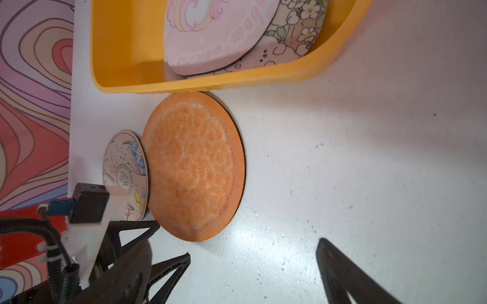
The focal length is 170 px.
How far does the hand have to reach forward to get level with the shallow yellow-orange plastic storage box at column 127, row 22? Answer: Looks like 29.0 cm.
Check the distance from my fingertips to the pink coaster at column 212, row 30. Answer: Approximately 22.1 cm.
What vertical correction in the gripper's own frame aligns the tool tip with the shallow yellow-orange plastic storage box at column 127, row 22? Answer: The up/down move of the end effector in its own frame that lines it up with the shallow yellow-orange plastic storage box at column 127, row 22 is 14.3 cm up.
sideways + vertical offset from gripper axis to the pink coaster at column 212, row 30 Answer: The sideways and vertical offset from the gripper's axis to the pink coaster at column 212, row 30 is 3.3 cm left and 11.9 cm up.
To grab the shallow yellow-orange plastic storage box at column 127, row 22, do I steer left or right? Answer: Left for the shallow yellow-orange plastic storage box at column 127, row 22.
